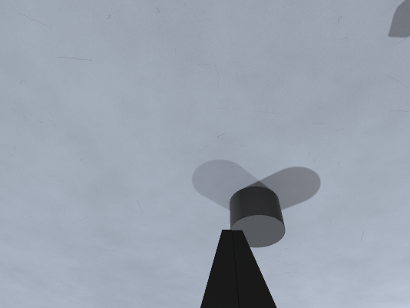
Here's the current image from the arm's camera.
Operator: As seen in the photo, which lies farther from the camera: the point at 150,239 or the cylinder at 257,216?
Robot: That's the point at 150,239.
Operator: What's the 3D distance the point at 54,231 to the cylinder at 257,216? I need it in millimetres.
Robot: Best guess: 186 mm.
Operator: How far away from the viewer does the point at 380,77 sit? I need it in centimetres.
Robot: The depth is 13.9 cm.
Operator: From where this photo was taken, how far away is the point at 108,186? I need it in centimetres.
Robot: Around 20.2 cm.
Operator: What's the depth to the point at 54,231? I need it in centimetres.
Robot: 24.3 cm.
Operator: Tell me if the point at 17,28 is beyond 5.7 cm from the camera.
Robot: Yes
